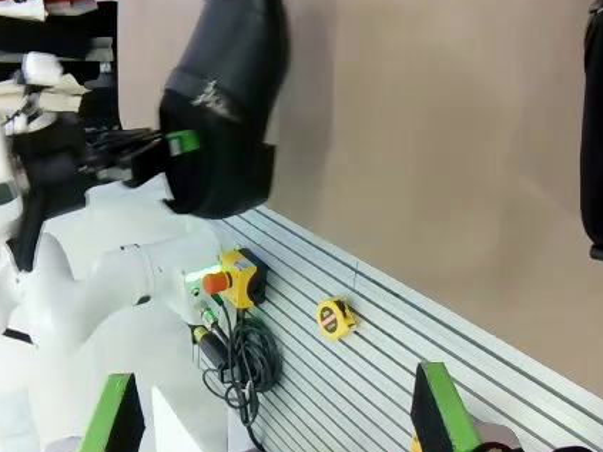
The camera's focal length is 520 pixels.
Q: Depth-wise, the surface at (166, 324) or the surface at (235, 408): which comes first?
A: The surface at (235, 408).
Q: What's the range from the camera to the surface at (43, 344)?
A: 808 millimeters.
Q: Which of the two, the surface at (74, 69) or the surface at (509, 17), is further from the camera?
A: The surface at (74, 69).
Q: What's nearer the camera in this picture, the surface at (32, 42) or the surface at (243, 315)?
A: The surface at (243, 315).
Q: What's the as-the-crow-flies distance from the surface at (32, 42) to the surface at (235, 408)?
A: 1392 millimeters.
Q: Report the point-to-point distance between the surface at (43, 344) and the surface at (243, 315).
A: 371 millimeters.
